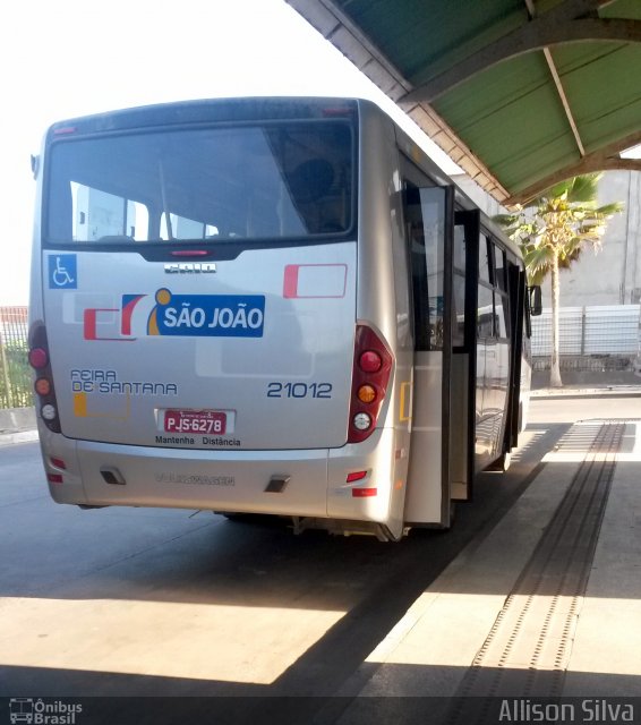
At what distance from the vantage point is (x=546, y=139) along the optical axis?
1013cm

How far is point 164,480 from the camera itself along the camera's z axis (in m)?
4.64

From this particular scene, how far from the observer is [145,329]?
4629mm

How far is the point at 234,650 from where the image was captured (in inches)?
164

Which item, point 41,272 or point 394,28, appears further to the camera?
point 394,28

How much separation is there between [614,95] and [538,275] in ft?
48.5

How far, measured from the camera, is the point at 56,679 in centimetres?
382

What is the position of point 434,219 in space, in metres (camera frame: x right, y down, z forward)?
(0.81, -1.02, 5.12)

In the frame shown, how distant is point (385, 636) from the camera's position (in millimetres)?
4359

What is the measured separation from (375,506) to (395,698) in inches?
50.8

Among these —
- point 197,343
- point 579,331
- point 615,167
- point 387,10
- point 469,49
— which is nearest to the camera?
point 197,343

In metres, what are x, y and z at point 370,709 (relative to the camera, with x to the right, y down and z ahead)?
(0.23, 1.60, 3.32)

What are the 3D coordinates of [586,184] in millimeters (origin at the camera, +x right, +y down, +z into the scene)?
(8061, -5414, 21875)

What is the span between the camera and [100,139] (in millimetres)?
4910

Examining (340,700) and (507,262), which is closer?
(340,700)

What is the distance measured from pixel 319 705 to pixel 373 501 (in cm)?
128

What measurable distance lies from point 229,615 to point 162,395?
1.51 meters

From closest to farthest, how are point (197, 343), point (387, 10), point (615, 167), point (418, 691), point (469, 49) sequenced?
point (418, 691), point (197, 343), point (387, 10), point (469, 49), point (615, 167)

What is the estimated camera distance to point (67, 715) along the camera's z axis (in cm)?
342

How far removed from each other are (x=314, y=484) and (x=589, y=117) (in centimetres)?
746

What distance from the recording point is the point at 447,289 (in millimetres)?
5074

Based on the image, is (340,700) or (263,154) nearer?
(340,700)

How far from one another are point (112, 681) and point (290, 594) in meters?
1.62
